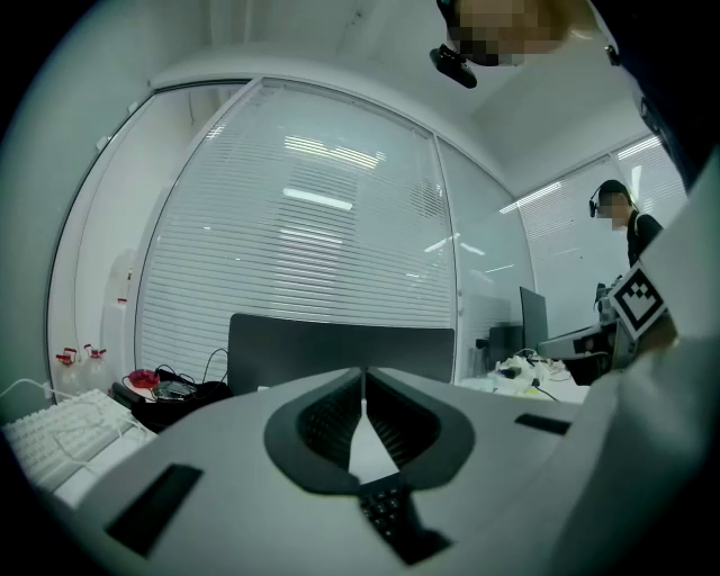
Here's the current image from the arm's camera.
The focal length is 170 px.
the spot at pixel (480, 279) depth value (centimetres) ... 81.7
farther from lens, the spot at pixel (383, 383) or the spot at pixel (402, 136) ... spot at pixel (402, 136)
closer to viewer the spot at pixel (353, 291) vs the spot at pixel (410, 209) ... spot at pixel (353, 291)
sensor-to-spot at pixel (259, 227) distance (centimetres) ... 48.3
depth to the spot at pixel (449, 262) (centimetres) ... 74.8
